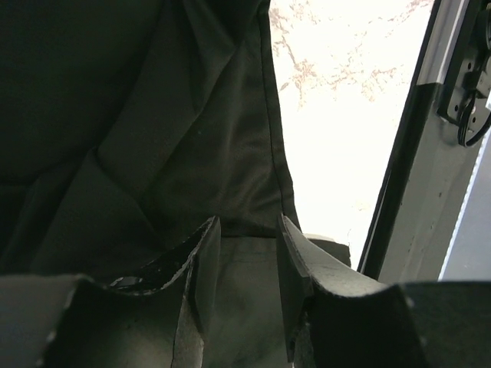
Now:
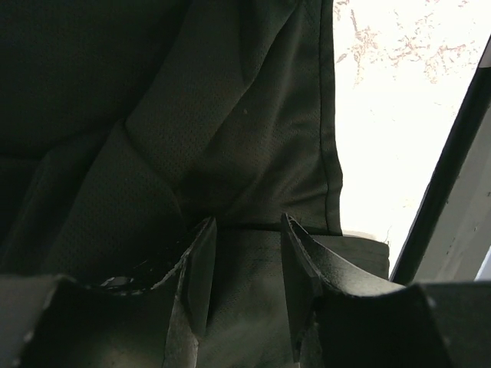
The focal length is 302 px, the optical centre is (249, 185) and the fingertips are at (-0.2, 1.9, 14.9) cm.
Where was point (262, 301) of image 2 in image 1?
[235, 301]
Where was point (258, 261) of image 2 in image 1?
[228, 266]
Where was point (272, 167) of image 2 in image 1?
[232, 180]
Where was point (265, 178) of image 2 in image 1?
[227, 190]
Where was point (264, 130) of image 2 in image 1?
[219, 148]
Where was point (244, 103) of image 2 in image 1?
[197, 127]
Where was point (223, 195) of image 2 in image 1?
[188, 205]
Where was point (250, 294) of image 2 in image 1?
[222, 294]
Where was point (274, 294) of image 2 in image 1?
[247, 294]
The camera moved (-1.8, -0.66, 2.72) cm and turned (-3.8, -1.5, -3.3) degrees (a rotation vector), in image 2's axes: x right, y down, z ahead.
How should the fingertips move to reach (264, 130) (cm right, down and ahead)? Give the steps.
In image 1: (219, 148)
Lens distortion: small
Without the rotation = (219, 148) rotated by (3.8, 1.5, 3.3) degrees = (229, 126)
Parallax in x = 229 − 264 = -35 px
Pixels from centre = 229 − 249 = -20 px
Depth = (focal length × move right − pixels from centre × move ahead) ÷ parallax = (302 × (-1.8) − (-20) × 2.72) ÷ (-35) = (-543.6 − (-54.4)) ÷ (-35) = -489.2 ÷ (-35) = 14.0 cm
Right of the camera = (x − centre x) × depth ÷ focal length = (264 − 249) × 14.0 ÷ 302 = 0.7 cm
Down from the camera = (y − centre y) × depth ÷ focal length = (130 − 185) × 14.0 ÷ 302 = -2.5 cm
Offset = (right, down, depth) − fingertips = (0.7, -2.5, 14.0) − (-0.2, 1.9, 14.9) = (0.9, -4.4, -0.9) cm
Between the fingers? no
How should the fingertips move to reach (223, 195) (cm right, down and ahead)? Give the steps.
In image 1: (188, 205)
Lens distortion: small
Without the rotation = (188, 205) rotated by (3.8, 1.5, 3.3) degrees = (196, 182)
Parallax in x = 196 − 223 = -27 px
Pixels from centre = 196 − 249 = -53 px
Depth = (focal length × move right − pixels from centre × move ahead) ÷ parallax = (302 × (-1.8) − (-53) × 2.72) ÷ (-27) = (-543.6 − (-144.16)) ÷ (-27) = -399.44 ÷ (-27) = 14.8 cm
Right of the camera = (x − centre x) × depth ÷ focal length = (223 − 249) × 14.8 ÷ 302 = -1.3 cm
Down from the camera = (y − centre y) × depth ÷ focal length = (195 − 185) × 14.8 ÷ 302 = 0.5 cm
Offset = (right, down, depth) − fingertips = (-1.3, 0.5, 14.8) − (-0.2, 1.9, 14.9) = (-1.1, -1.4, -0.1) cm
Between the fingers? maybe
